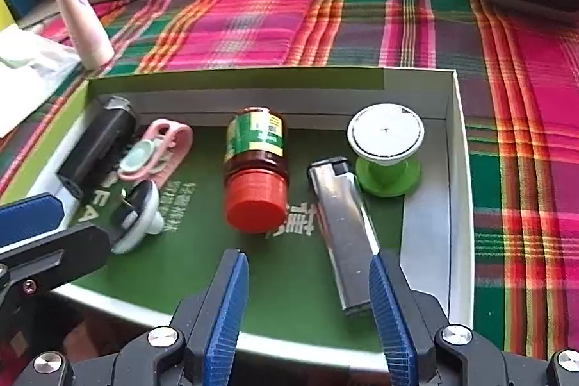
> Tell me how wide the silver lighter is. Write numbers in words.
two centimetres
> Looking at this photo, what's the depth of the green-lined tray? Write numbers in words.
sixteen centimetres
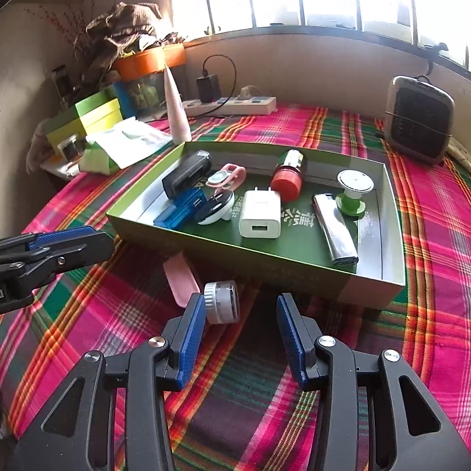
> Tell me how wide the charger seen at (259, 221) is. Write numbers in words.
three centimetres
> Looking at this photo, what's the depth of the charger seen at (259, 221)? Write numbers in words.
seventeen centimetres
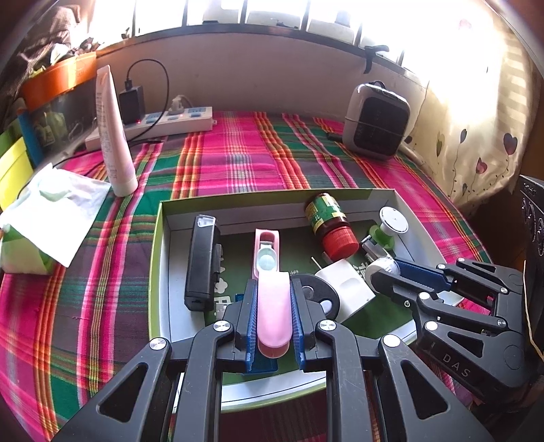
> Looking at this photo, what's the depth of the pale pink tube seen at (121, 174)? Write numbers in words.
seventeen centimetres
